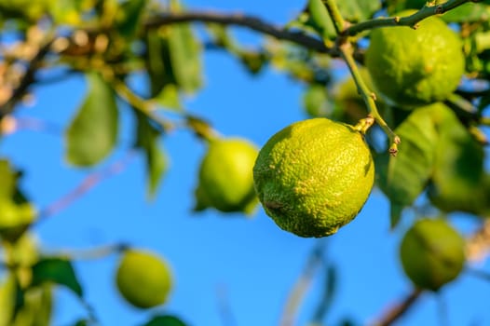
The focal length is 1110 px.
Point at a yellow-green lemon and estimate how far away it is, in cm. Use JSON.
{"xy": [314, 176], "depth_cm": 57.5}
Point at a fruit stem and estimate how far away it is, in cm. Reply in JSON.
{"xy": [368, 96], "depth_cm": 59.3}
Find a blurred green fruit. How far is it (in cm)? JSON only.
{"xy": [415, 62], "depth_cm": 67.0}
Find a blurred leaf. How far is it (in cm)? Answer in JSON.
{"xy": [409, 160], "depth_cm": 75.2}
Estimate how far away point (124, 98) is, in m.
1.043
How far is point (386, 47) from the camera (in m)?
0.667
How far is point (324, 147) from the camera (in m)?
0.576
